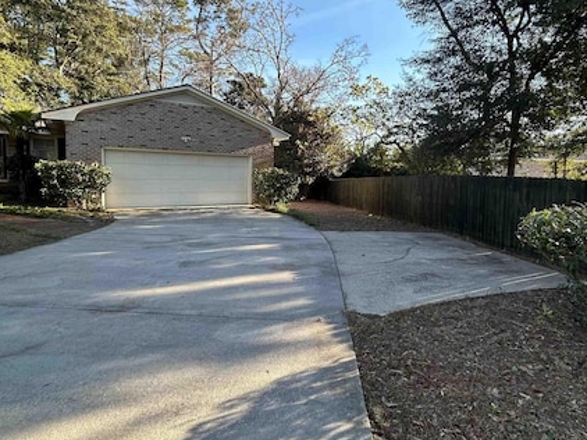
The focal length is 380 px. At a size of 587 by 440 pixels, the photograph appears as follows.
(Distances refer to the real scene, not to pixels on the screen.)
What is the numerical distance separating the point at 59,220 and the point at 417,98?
39.2 ft

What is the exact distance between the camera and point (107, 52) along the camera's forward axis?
22780 millimetres

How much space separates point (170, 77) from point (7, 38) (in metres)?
10.8

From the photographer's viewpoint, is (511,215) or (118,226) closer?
(511,215)

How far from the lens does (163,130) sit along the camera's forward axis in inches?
527

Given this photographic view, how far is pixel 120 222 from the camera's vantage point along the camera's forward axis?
1040cm

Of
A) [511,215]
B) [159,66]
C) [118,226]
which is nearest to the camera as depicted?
[511,215]

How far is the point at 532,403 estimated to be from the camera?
7.88 feet

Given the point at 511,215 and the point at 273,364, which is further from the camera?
the point at 511,215

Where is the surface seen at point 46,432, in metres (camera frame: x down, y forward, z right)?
(1.14, 2.26, -1.33)

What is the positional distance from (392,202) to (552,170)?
821 centimetres

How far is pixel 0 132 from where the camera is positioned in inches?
602

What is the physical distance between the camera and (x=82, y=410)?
8.06 feet

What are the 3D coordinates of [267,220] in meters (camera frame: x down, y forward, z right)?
(-0.01, 11.27, -0.70)

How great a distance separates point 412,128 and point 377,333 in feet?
43.3

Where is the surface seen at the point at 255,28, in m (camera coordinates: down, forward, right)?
(-11.21, 22.03, -2.16)

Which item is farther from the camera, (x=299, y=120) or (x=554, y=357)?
(x=299, y=120)

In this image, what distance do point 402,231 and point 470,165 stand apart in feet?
17.8

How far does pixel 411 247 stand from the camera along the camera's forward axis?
7655mm

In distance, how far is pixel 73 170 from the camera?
11.6 meters

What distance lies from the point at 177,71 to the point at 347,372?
27850mm

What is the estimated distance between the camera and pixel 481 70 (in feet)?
37.4

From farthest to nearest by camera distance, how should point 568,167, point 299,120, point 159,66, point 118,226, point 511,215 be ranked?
point 159,66, point 299,120, point 568,167, point 118,226, point 511,215
